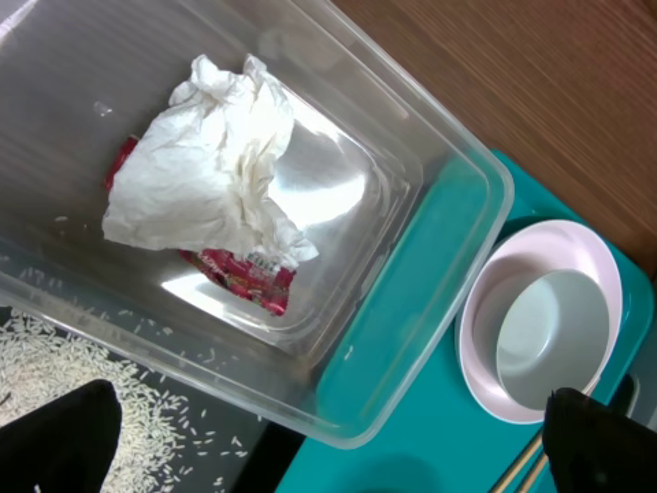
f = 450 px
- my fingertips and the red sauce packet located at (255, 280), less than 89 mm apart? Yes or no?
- No
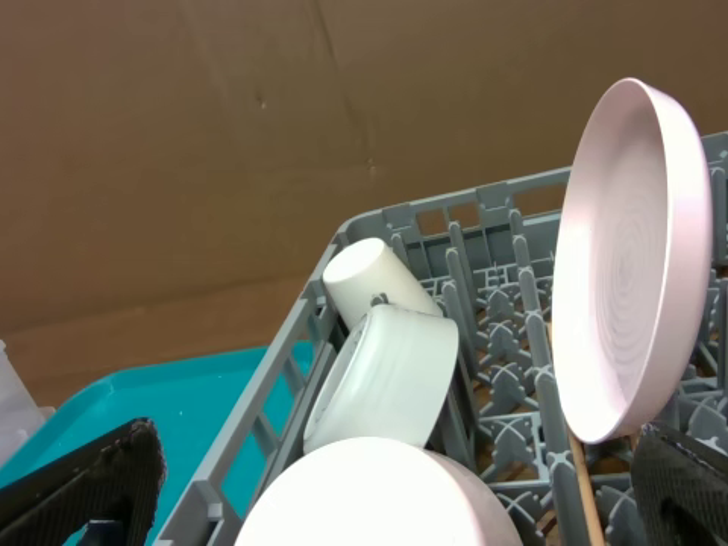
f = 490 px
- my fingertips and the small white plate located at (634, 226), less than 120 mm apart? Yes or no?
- No
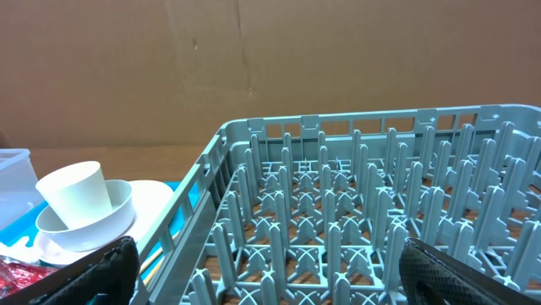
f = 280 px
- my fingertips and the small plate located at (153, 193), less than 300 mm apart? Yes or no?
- No
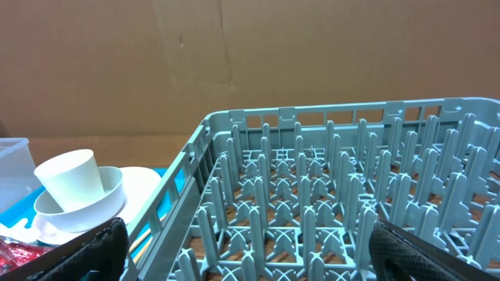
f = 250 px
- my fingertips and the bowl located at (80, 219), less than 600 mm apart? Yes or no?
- Yes
